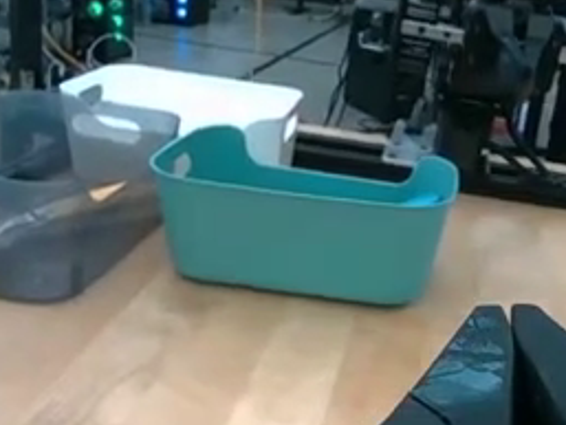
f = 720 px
[request] What depth would a depth sensor at the camera report for the teal bin at 302,216?
[reply] 47.4 centimetres
[request] Between the spot at 375,265 and the spot at 148,36, which is further from where the shot was taken?
[reply] the spot at 148,36
[request] ok so the spot at 562,280 and the spot at 490,150, which one is further away from the camera in this shot
[reply] the spot at 490,150
[request] Quick one: depth of the spot at 236,289?
[reply] 51.7 centimetres
[request] Based on this photo, what's the distance between the spot at 375,265 and the teal bin at 302,216?
[reply] 6.0 centimetres
[request] Looking at this photo, what's the depth of the spot at 269,111?
[reply] 72.1 centimetres
[request] how far apart the spot at 490,150 and the spot at 269,111
[reply] 24.5 centimetres
